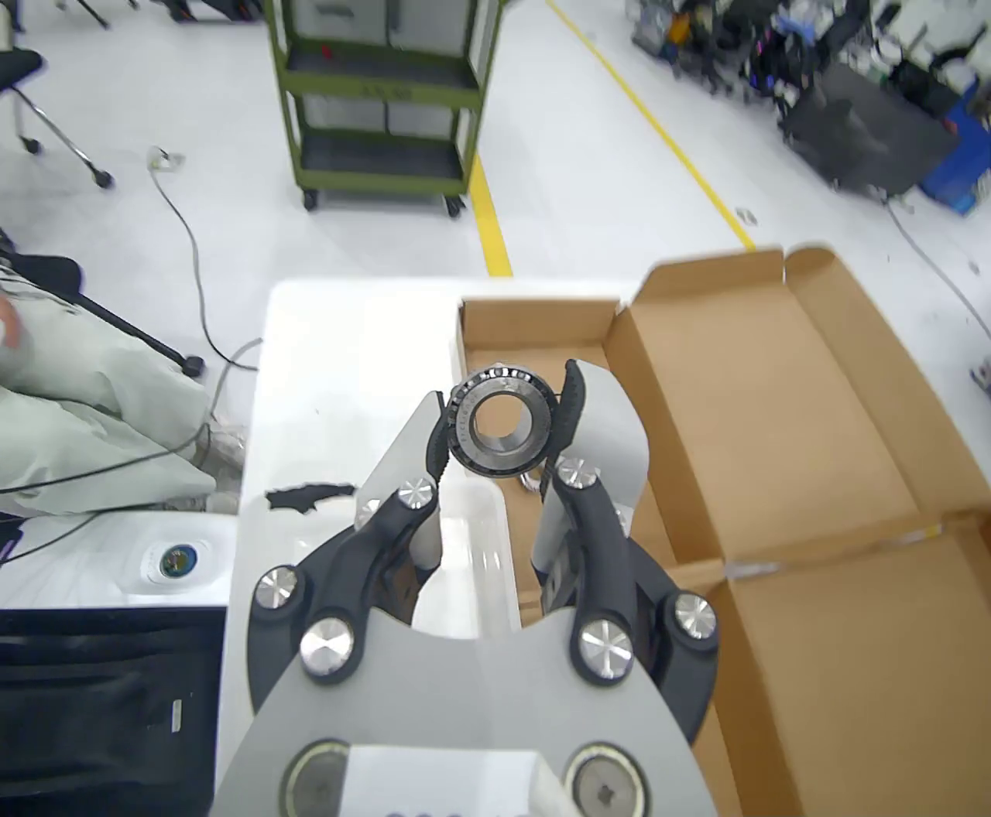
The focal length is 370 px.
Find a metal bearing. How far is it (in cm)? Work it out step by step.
Pixel: (511, 455)
Endpoints: (487, 476), (510, 366)
Apparent size = sqrt((510 - 487)**2 + (476 - 366)**2) = 112 px
Real size ~ 3.6 cm
Distance from the camera = focal length * real size / apparent size = 370 * 3.6 / 112 = 11.9 cm
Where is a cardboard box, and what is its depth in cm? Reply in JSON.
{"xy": [807, 452], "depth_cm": 35.7}
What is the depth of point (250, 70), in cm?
184.2
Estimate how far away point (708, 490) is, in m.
0.35
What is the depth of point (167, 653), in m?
0.52
